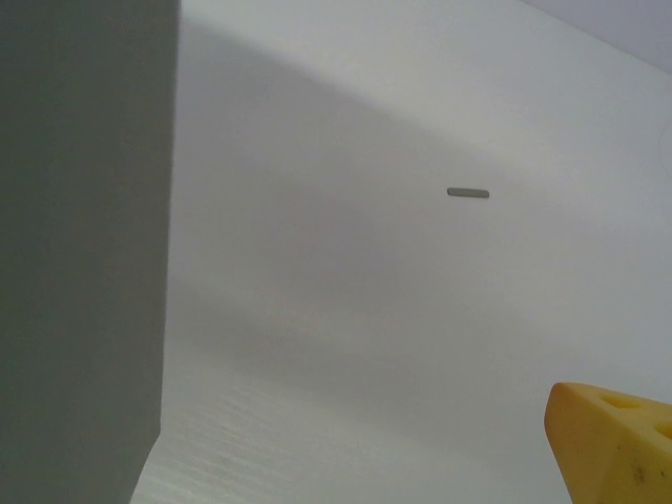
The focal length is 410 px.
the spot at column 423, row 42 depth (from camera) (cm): 37.8
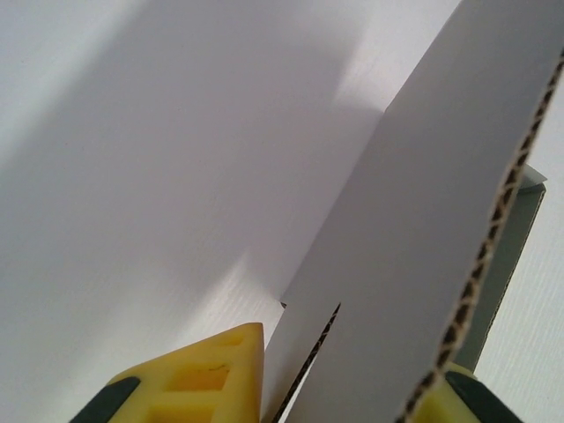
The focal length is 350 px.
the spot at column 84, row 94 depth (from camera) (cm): 20.6
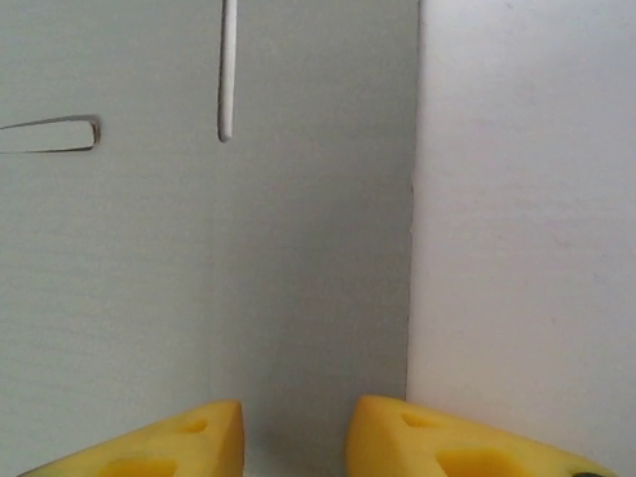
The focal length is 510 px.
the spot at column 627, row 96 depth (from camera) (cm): 7.5
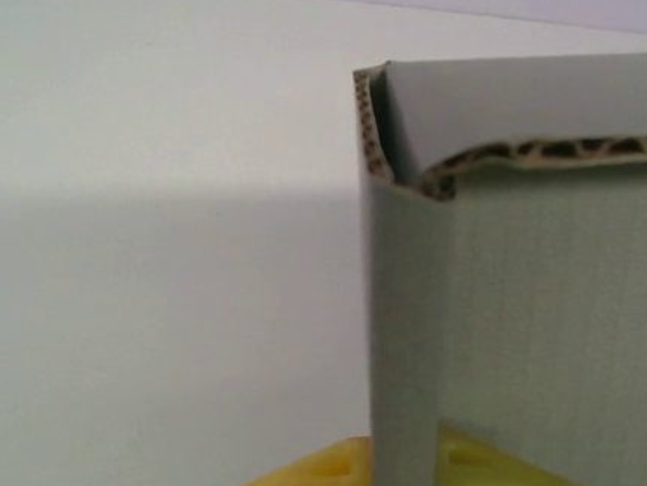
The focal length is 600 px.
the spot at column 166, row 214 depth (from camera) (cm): 31.8
